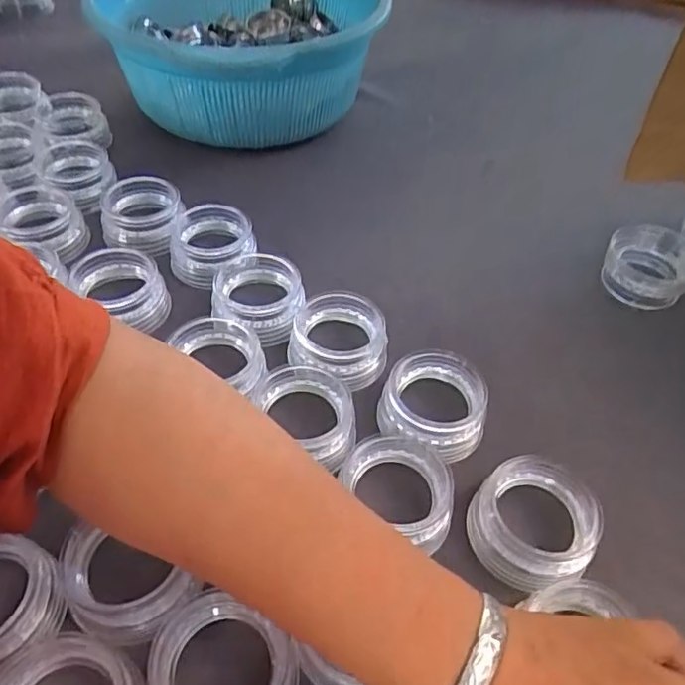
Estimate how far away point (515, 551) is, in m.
0.310
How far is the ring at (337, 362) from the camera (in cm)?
40.3
